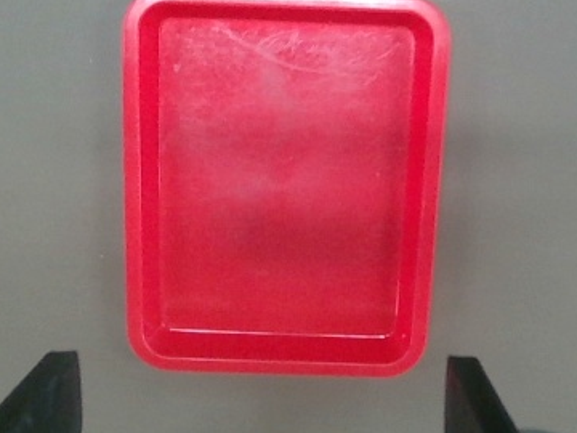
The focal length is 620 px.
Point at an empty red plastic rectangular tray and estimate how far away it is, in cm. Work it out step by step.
Location: (284, 182)
Edge pixels: (125, 177), (439, 187)
Size in pixels = √((439 − 125)² + (187 − 177)²) = 314 px
Physical size ≈ 26.7 cm
Depth = focal length × physical size ÷ size in pixels = 620 × 26.7 ÷ 314 = 52.7 cm
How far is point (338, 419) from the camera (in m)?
0.595
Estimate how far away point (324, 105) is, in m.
0.539
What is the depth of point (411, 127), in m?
0.542
